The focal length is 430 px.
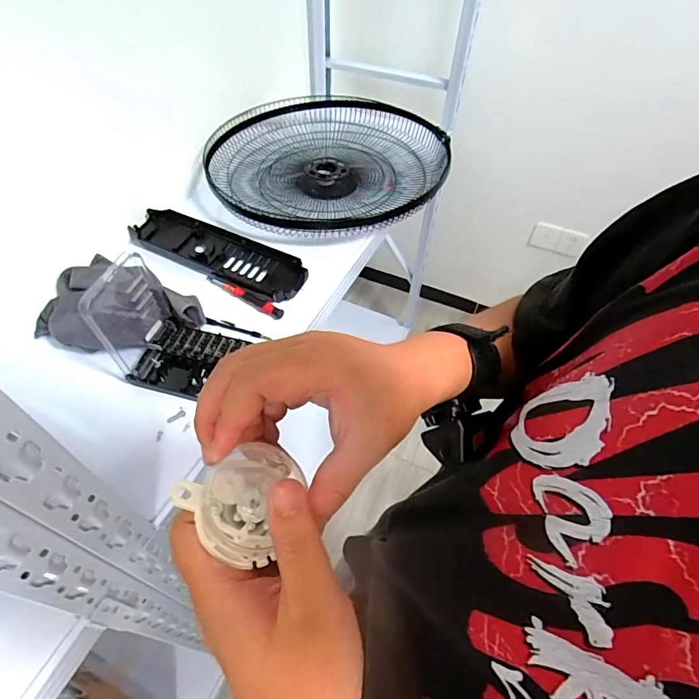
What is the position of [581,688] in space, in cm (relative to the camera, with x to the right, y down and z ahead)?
(9.8, 14.4, 19.1)

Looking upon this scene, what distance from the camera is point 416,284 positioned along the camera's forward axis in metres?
1.60

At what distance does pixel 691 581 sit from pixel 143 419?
1.873 ft

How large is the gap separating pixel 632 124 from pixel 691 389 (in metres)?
1.47

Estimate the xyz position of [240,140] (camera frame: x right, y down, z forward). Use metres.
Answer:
(-0.240, -0.463, 0.932)

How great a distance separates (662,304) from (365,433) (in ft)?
0.56

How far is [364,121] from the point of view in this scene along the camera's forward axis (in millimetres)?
1031

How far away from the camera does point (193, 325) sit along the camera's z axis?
0.65 meters

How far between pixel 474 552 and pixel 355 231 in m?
0.61

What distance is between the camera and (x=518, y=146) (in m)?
1.30

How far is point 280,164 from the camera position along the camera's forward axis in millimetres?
882

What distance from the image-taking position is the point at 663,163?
1464 mm

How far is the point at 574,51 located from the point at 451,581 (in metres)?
1.27

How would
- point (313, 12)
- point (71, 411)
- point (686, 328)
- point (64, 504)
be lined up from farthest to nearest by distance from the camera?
point (313, 12) > point (71, 411) > point (64, 504) > point (686, 328)

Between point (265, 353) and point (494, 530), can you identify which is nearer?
point (265, 353)

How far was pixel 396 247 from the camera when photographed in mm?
1456

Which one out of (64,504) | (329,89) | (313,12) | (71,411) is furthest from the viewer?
(329,89)

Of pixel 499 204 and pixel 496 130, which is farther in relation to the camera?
pixel 499 204

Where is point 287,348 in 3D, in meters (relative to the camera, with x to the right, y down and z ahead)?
(-0.031, -0.001, 0.214)

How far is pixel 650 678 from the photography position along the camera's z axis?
0.18 m

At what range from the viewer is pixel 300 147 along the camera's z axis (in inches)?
38.25

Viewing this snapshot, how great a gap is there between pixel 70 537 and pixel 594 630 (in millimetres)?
396

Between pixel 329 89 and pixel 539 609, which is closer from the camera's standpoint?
pixel 539 609
